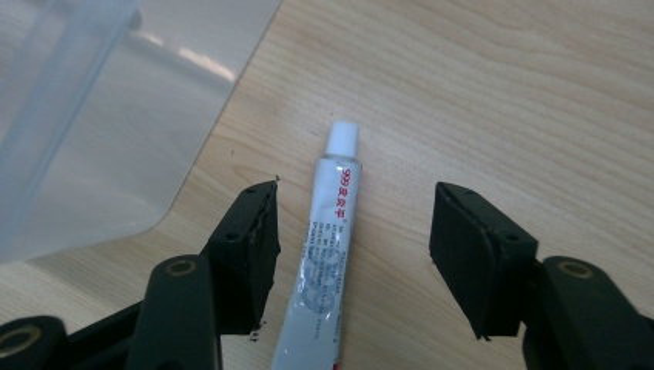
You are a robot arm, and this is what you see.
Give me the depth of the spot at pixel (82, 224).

171 millimeters.

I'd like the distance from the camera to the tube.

152 millimeters.

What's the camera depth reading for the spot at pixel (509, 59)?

170 millimeters.

